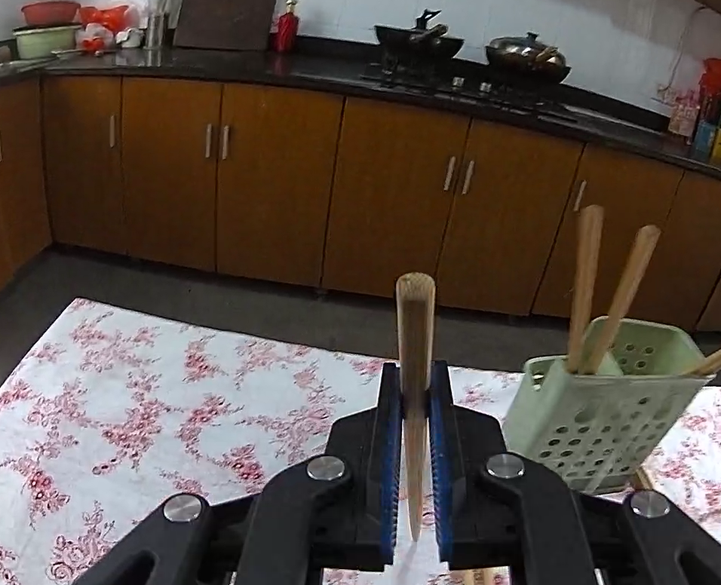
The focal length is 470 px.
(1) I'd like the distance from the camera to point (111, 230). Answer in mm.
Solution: 1556 mm
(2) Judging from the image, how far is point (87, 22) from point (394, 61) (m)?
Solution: 1.372 m
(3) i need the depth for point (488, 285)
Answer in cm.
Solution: 157.6 cm
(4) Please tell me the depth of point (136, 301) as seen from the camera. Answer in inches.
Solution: 58.8 in
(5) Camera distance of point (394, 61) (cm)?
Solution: 146.9 cm
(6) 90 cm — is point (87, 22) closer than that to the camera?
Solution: no
